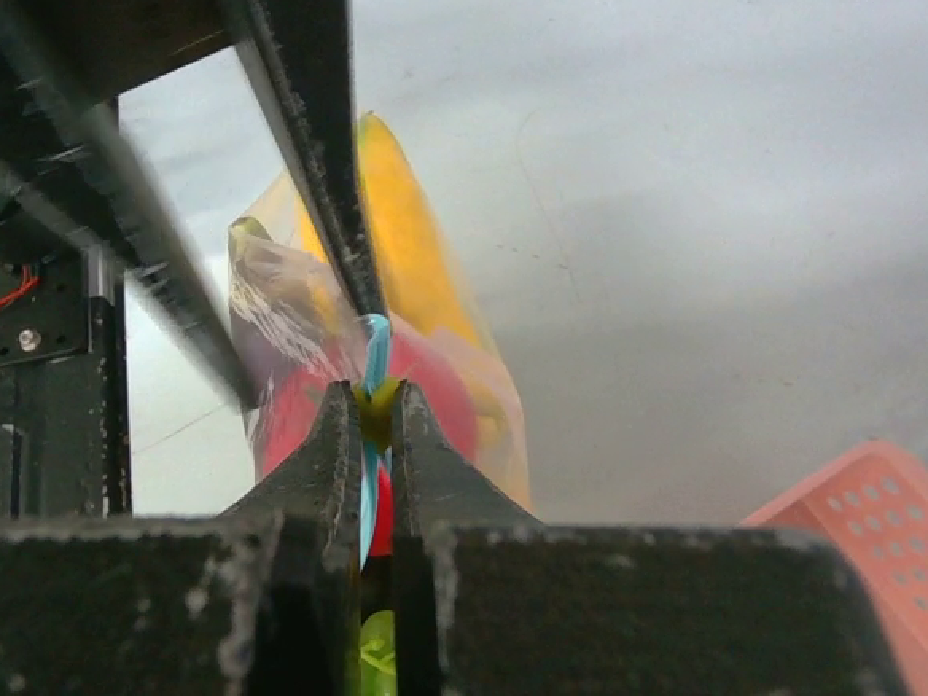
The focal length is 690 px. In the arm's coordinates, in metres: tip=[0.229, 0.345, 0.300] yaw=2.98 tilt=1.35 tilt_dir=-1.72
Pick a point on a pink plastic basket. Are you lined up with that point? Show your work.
Pink plastic basket: pixel (871, 500)
Where the gripper would land if lowered straight down: (412, 560)
Error right in the picture ≈ 0.241 m
Error up in the picture ≈ 0.020 m
Picture right, in the arm's axes = (cos(yaw), sin(yaw)) = (cos(2.98), sin(2.98)) = (-0.987, 0.161)
Picture up, in the arm's axes = (-sin(yaw), cos(yaw)) = (-0.161, -0.987)
Move = error right × picture right + error up × picture up = 0.241 × (-0.987, 0.161) + 0.020 × (-0.161, -0.987) = (-0.241, 0.019) m
Goal = tip + move = (0.229, 0.345) + (-0.241, 0.019) = (-0.012, 0.364) m
Distance to move = √((-0.241)² + 0.019²) = 0.242 m
Lined up (within 0.02 m)? 0.242 ≥ 0.02, so no
